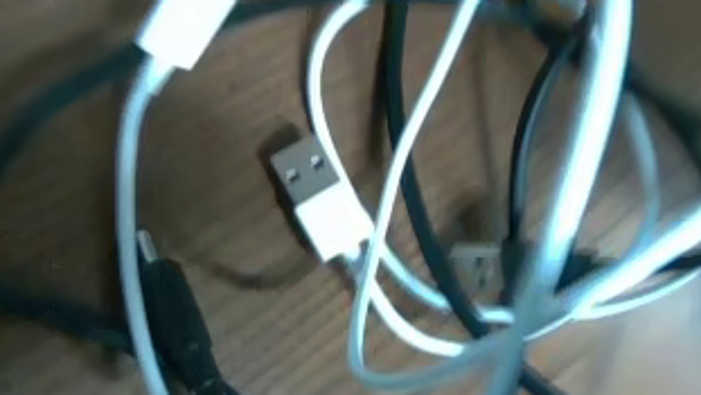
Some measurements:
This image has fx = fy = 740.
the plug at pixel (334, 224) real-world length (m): 0.03
